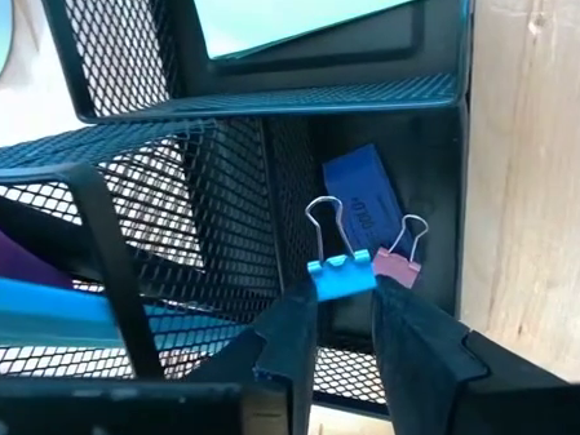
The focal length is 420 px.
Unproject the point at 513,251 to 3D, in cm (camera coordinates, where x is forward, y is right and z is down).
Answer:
(13.5, 7.3, 1.1)

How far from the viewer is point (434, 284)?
0.148m

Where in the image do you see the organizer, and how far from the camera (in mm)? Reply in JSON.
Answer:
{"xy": [266, 106], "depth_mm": 100}

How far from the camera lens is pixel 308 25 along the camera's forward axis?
121mm

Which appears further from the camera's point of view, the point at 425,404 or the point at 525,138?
the point at 525,138

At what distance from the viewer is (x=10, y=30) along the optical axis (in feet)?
0.585

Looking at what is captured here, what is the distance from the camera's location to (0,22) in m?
0.174

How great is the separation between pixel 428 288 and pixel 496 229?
0.104 ft

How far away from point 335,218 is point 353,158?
2.3cm

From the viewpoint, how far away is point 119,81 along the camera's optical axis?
0.130 m

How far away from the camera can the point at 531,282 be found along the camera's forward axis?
136mm

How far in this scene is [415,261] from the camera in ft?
0.477

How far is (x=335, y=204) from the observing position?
147mm

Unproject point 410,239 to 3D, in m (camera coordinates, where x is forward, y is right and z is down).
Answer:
(0.143, 0.041, 0.008)

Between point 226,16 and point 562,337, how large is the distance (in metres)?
0.150

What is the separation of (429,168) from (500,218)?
28 mm
